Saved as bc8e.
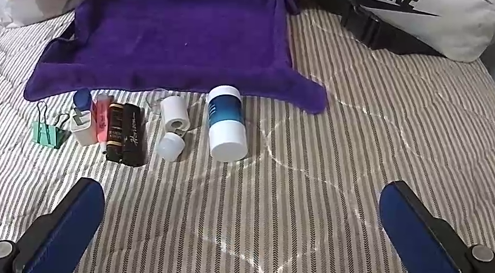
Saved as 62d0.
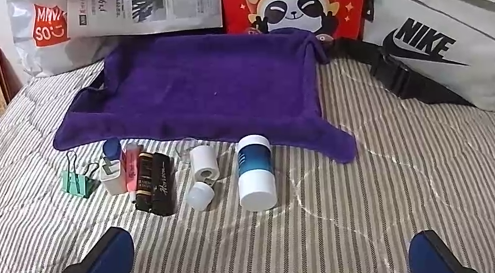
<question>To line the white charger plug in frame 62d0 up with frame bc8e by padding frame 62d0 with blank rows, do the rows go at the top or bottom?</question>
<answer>Bottom.</answer>
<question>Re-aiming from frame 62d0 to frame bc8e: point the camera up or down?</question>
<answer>Down.</answer>
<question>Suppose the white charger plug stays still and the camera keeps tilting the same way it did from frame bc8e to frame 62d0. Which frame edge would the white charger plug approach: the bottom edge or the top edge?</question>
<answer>The bottom edge.</answer>
